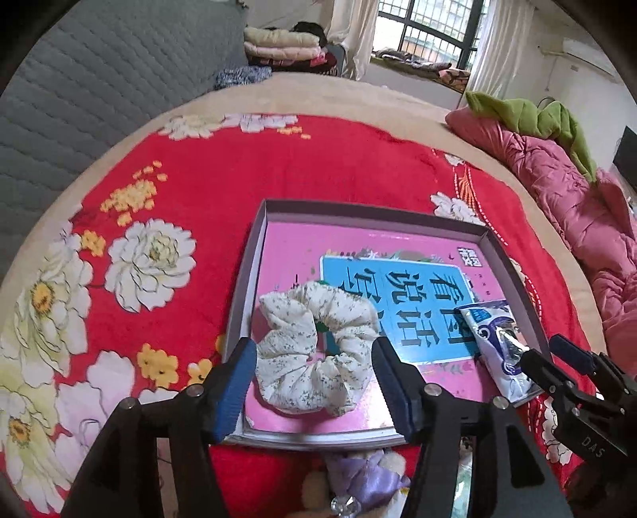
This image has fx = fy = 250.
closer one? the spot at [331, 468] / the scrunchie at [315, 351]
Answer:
The spot at [331, 468]
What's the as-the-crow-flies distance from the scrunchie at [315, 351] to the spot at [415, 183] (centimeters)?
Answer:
32.0 centimeters
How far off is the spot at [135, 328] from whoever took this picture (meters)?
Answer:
0.159 meters
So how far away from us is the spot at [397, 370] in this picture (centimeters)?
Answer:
8.8 centimeters
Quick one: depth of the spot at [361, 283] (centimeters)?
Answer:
22.6 centimeters
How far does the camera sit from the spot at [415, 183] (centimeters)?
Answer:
35.0 centimeters
